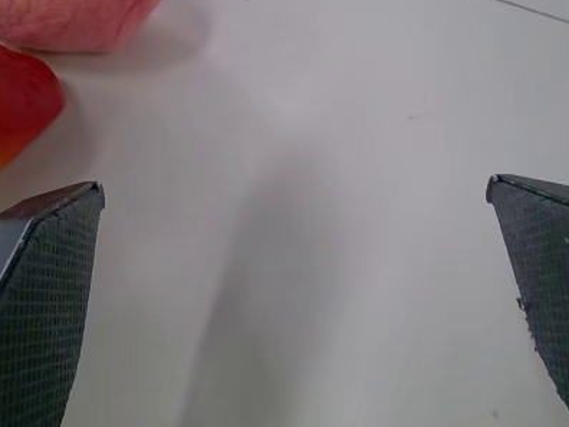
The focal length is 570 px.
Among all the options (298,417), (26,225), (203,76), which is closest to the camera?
(26,225)

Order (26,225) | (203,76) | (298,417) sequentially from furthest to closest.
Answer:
(203,76) → (298,417) → (26,225)

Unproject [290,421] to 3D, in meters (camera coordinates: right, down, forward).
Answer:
(0.001, 0.046, 0.129)

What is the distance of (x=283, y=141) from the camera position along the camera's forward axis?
176 millimetres

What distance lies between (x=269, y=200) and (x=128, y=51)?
0.077 metres

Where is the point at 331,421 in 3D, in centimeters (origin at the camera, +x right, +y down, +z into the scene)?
(1.0, 4.6, 13.0)

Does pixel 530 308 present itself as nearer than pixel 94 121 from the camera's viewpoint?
Yes

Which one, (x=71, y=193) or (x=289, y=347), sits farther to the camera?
(x=289, y=347)

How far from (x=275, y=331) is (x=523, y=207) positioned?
0.068 m

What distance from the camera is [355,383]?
0.445 feet

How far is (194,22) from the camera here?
0.668 ft

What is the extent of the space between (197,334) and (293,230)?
39 mm

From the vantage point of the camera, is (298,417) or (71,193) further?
(298,417)

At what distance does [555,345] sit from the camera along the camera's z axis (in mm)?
86

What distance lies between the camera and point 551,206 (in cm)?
8.6

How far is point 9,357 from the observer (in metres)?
0.062

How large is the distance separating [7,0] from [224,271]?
0.098 meters

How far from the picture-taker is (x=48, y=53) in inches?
6.94

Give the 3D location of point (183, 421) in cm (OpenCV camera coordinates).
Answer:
(-2.2, 4.5, 12.4)

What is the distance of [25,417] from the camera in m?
0.066

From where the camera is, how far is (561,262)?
84mm

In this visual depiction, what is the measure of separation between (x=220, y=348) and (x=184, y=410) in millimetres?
16
